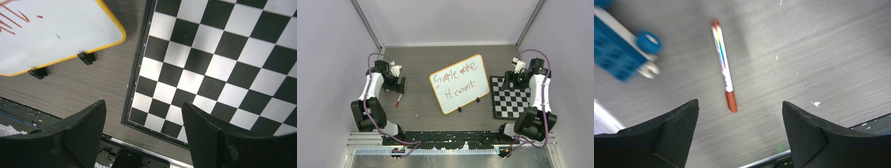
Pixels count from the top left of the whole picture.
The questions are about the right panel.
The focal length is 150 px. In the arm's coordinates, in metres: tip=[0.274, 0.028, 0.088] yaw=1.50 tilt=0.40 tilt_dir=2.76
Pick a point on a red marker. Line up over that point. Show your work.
Red marker: pixel (723, 63)
Spot straight below the gripper: (733, 69)
Gap right in the image ≈ -0.014 m
Gap up in the image ≈ 0.013 m
Image right, in the arm's axes = (cos(yaw), sin(yaw)) = (cos(1.50), sin(1.50)) = (0.071, 0.997)
Image up, in the arm's axes = (-sin(yaw), cos(yaw)) = (-0.997, 0.071)
Move = gap right × image right + gap up × image up = -0.014 × (0.071, 0.997) + 0.013 × (-0.997, 0.071) = (-0.014, -0.013) m
New position = tip + move = (0.274, 0.028) + (-0.014, -0.013) = (0.260, 0.015) m
Distance to move = √((-0.014)² + (-0.013)²) = 0.019 m
Already lined up (within 0.02 m)? 0.019 < 0.02, so yes
